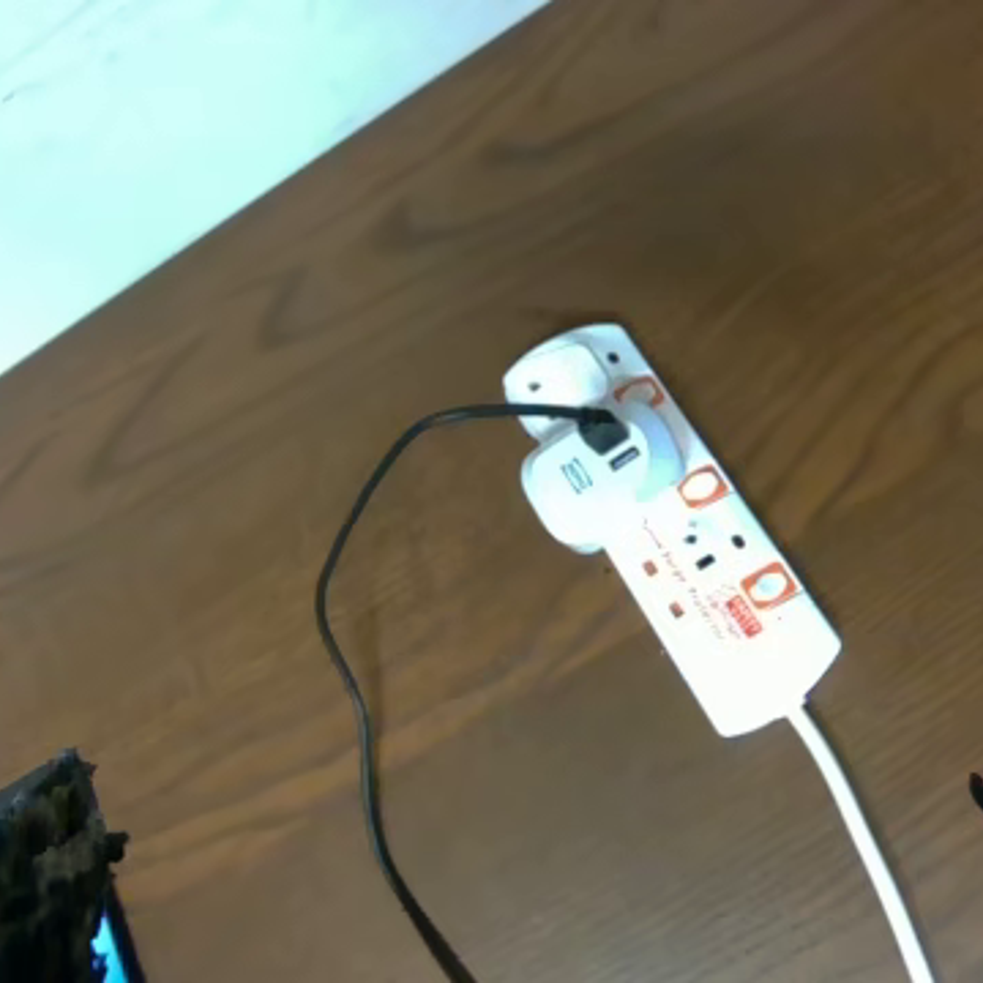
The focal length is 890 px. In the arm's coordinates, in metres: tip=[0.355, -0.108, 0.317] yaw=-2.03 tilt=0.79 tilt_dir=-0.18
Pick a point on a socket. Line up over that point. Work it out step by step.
Socket: at (705, 580)
Going straight down, the gripper lands at: (717, 792)
Offset right in the picture ≈ 0.001 m
Offset up in the picture ≈ 0.090 m
Picture right, in the arm's axes = (cos(yaw), sin(yaw)) = (cos(-2.03), sin(-2.03)) = (-0.443, -0.896)
Picture up, in the arm's axes = (-sin(yaw), cos(yaw)) = (0.896, -0.443)
Move = offset right × picture right + offset up × picture up = 0.001 × (-0.443, -0.896) + 0.090 × (0.896, -0.443) = (0.080, -0.041) m
New position = tip + move = (0.355, -0.108) + (0.080, -0.041) = (0.435, -0.149) m
Distance to move = √(0.080² + (-0.041)²) = 0.090 m
Lined up before the move (within 0.02 m)? 0.090 ≥ 0.02, so no
